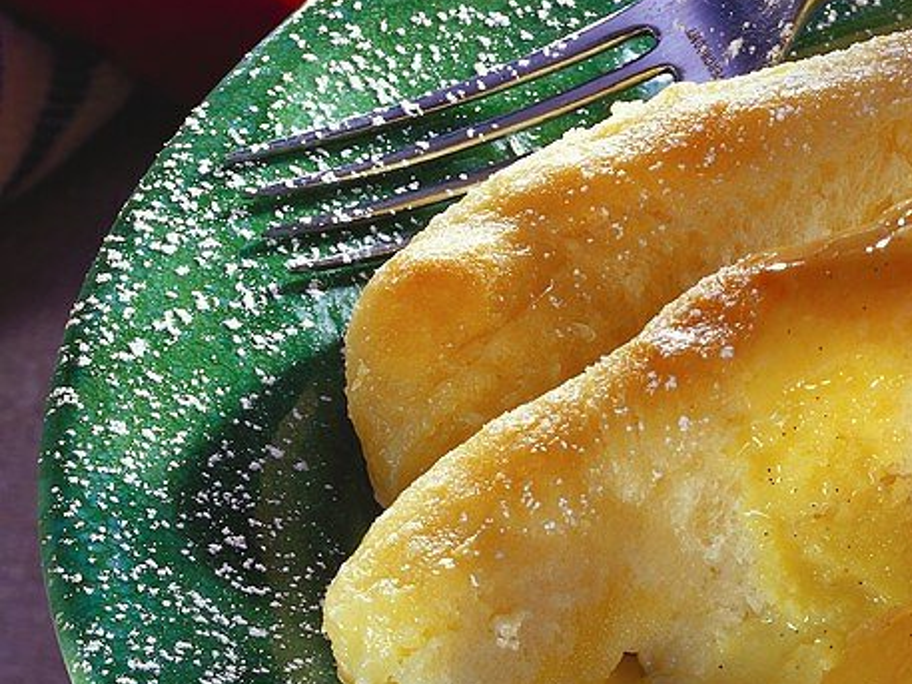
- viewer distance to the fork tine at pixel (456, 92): 485 mm
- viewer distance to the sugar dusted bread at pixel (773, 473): 424 mm
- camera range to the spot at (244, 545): 437 mm
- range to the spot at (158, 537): 433 mm
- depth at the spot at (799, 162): 452 mm
